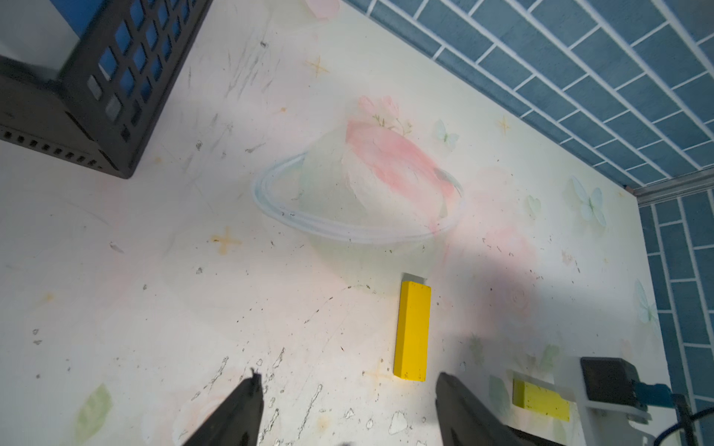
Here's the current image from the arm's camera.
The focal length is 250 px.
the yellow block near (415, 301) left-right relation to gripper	right
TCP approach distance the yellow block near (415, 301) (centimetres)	14.4
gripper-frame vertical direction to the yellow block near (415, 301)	down
